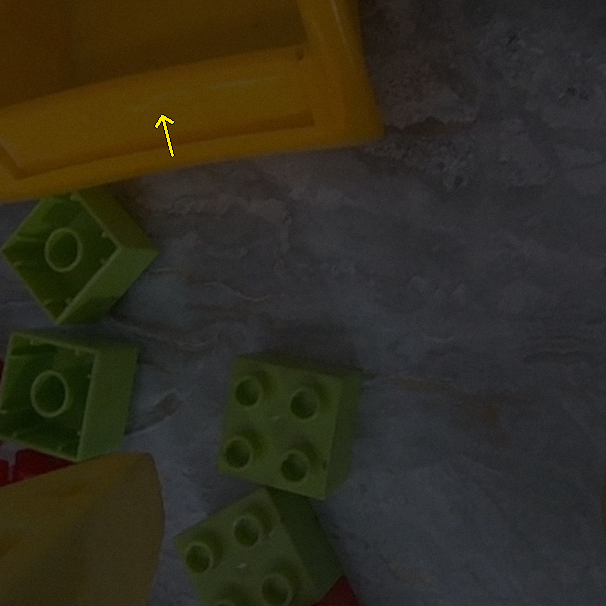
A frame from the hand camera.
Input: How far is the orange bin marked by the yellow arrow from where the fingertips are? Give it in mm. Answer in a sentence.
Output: The distance separating the orange bin marked by the yellow arrow from the fingertips is 119 millimeters.
